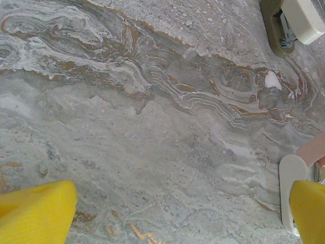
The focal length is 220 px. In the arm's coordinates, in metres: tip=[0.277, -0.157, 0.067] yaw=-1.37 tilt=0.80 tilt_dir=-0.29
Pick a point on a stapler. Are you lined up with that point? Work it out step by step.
Stapler: pixel (286, 181)
Spot straight below the gripper: (146, 183)
Offset right in the picture ≈ 0.121 m
Offset up in the picture ≈ -0.002 m
Picture right, in the arm's axes = (cos(yaw), sin(yaw)) = (cos(-1.37), sin(-1.37)) = (0.199, -0.980)
Picture up, in the arm's axes = (-sin(yaw), cos(yaw)) = (0.980, 0.199)
Move = offset right · picture right + offset up · picture up = 0.121 · (0.199, -0.980) + (-0.002) · (0.980, 0.199) = (0.022, -0.119) m
Goal = tip + move = (0.277, -0.157) + (0.022, -0.119) = (0.299, -0.276) m
Distance to move = √(0.022² + (-0.119)²) = 0.121 m
Lined up (within 0.02 m)? 0.121 ≥ 0.02, so no
